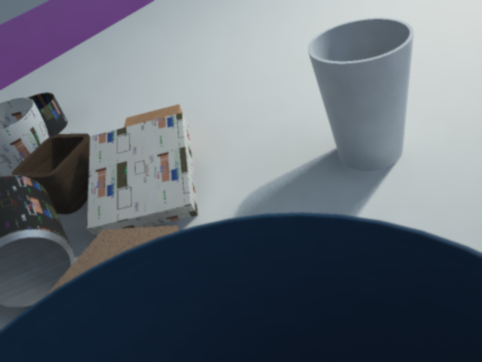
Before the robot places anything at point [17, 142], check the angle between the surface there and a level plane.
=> roughly 86°
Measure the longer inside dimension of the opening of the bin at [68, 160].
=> roughly 6 cm
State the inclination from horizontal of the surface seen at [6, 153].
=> roughly 84°
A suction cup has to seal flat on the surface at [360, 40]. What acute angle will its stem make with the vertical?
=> roughly 83°
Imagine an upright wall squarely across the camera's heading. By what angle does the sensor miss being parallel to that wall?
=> roughly 36°
